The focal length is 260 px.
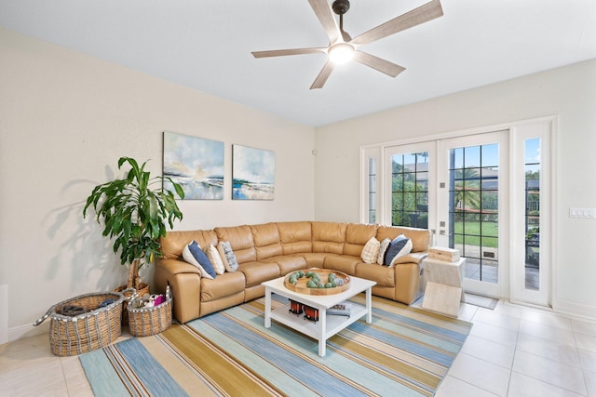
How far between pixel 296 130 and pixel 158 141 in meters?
2.69

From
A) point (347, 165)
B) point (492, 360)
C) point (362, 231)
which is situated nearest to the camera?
point (492, 360)

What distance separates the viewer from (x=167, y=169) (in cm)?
346

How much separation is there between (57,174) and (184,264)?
158 cm

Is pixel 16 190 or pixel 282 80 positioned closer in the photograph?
pixel 16 190

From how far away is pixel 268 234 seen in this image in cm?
435

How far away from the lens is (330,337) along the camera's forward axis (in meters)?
2.35

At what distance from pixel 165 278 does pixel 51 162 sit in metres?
1.65

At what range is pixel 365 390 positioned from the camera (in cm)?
184

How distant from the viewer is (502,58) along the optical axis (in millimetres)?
2875

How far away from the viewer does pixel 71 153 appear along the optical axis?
2.76 metres

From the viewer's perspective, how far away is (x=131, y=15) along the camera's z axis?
7.33 feet

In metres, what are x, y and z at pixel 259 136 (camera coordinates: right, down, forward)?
(-0.68, -1.10, 4.62)

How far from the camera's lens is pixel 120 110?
10.1 feet

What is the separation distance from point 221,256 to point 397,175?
315 centimetres

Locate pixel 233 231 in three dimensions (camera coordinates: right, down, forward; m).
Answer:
(-0.96, 0.50, 3.89)

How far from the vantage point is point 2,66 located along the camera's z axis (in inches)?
95.2

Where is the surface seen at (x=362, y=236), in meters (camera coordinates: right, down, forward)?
(1.07, 0.63, 4.30)

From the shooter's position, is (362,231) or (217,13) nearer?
(217,13)

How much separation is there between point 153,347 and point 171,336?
20cm

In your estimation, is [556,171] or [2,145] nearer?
[2,145]

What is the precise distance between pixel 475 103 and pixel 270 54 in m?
3.14

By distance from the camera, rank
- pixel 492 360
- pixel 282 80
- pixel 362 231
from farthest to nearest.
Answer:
pixel 362 231 > pixel 282 80 > pixel 492 360
